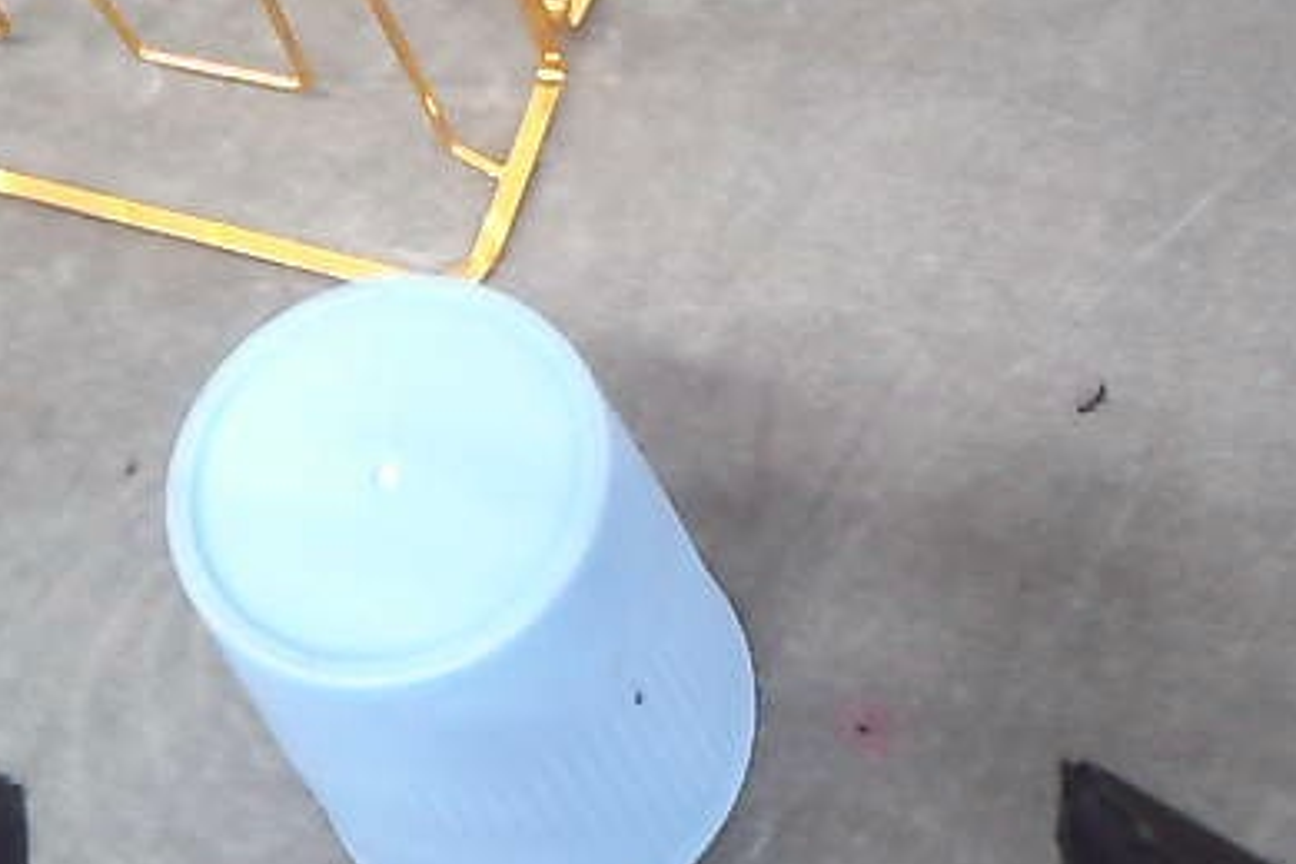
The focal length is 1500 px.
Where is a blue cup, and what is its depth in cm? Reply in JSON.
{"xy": [436, 563], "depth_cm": 17.8}
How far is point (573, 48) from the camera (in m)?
0.345
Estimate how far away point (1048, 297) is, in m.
0.300
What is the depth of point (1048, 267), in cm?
30.2
